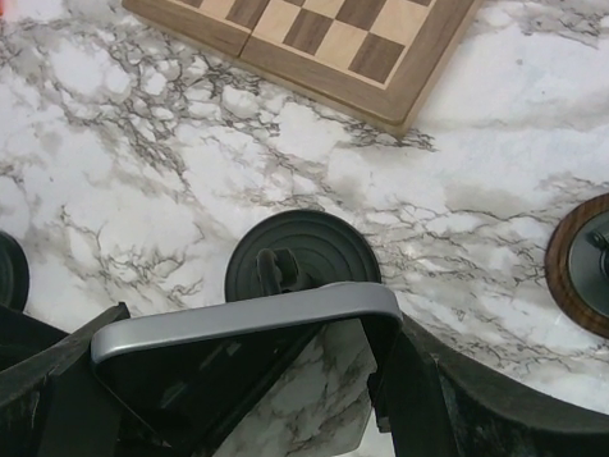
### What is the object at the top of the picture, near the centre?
A wooden checkered game board

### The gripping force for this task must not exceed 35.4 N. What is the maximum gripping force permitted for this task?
35.4 N

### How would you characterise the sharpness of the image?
Somewhat soft, with limited fine detail

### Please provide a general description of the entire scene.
A dark gripper with a grey curved edge reaches over a white marble-patterned surface with grey and brown veining. Several round, dark objects rest on the surface, one of them with a wood-toned rim. Part of a wooden board with a checkered pattern is also visible.

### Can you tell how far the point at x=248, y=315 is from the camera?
~10.9 cm.

